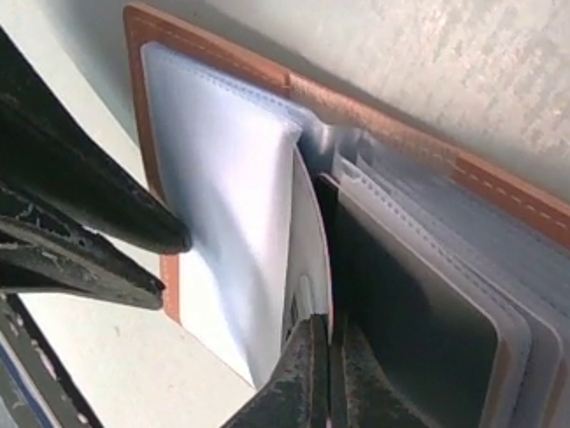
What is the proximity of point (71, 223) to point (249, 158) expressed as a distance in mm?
48

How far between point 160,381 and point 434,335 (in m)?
0.183

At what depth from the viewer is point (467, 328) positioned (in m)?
0.115

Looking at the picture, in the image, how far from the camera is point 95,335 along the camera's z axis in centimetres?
32.3

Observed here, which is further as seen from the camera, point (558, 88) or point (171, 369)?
point (171, 369)

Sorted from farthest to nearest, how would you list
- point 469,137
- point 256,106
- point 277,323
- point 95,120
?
point 95,120
point 277,323
point 256,106
point 469,137

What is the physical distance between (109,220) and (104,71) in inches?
2.06

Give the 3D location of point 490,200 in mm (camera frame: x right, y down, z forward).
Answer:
(36, -2, 130)

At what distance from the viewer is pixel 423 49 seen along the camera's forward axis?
0.134 metres

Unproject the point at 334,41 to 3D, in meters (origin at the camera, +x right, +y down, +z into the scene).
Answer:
(0.010, -0.034, 0.150)

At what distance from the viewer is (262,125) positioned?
16.4cm

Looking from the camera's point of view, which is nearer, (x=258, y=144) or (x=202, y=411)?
(x=258, y=144)

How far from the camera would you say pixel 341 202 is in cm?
14.2

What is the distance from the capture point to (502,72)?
0.402 ft

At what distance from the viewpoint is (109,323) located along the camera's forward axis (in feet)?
1.003

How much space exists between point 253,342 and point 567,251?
0.336ft

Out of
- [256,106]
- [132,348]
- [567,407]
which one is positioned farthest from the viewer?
[132,348]

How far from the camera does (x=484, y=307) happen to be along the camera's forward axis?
0.111m

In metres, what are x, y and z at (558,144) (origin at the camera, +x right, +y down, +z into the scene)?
(0.044, -0.011, 0.119)

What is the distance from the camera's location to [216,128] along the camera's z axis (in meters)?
0.178

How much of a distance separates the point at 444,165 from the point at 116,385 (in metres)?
0.233

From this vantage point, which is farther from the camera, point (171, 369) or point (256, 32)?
point (171, 369)
